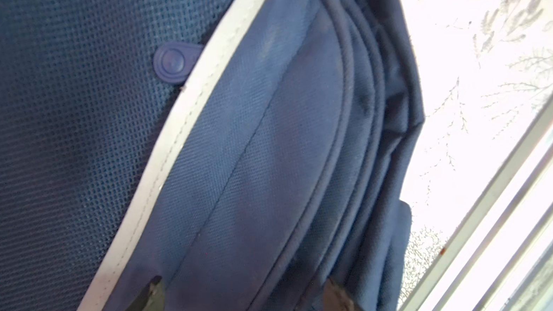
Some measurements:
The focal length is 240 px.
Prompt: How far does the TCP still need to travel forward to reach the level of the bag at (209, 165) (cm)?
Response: about 2 centimeters

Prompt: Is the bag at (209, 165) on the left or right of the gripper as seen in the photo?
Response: left

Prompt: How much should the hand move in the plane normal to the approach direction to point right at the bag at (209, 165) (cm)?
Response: 1 centimeter to the left and 4 centimeters up

